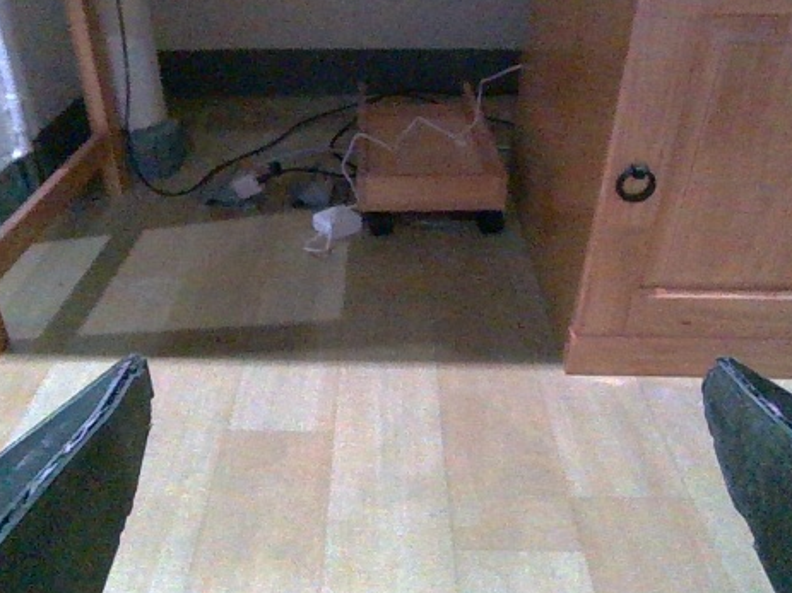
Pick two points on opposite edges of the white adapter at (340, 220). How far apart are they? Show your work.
Physical span ≈ 8.2 cm
Opposite edges: (314, 229), (360, 215)
Apparent span = √((360 − 314)² + (229 − 215)²) = 48 px
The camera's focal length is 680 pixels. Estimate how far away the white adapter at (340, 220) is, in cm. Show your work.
Distance = focal length × physical span ÷ apparent span = 680 × 8.2 ÷ 48 = 116.2 cm
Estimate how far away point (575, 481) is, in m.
0.742
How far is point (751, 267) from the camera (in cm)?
79.9
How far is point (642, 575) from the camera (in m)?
0.647
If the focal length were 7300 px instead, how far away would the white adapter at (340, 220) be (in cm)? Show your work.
Distance = focal length × physical span ÷ apparent span = 7300 × 8.2 ÷ 48 = 1247.1 cm
